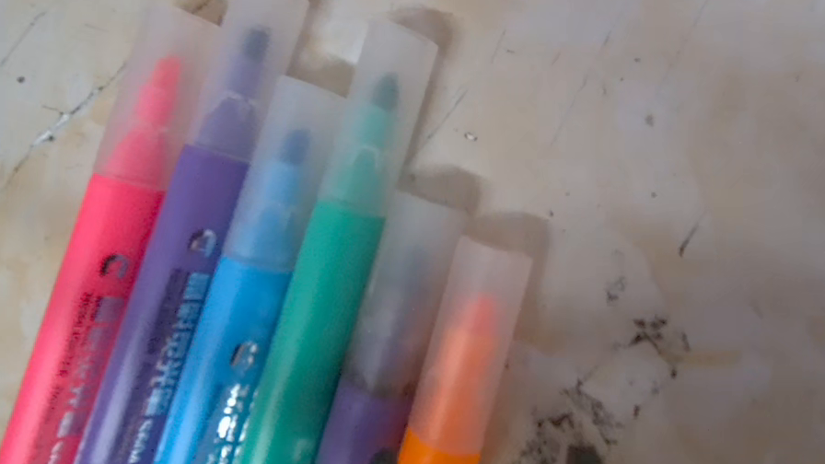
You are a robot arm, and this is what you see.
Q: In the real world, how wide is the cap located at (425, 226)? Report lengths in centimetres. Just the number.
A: 1.5
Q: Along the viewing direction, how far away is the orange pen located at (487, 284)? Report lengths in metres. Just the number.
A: 0.128
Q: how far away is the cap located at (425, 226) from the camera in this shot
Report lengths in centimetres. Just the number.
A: 13.1
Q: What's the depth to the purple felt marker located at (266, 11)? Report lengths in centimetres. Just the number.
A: 13.7
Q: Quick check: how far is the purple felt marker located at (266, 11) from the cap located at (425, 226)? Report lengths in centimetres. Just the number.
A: 5.7
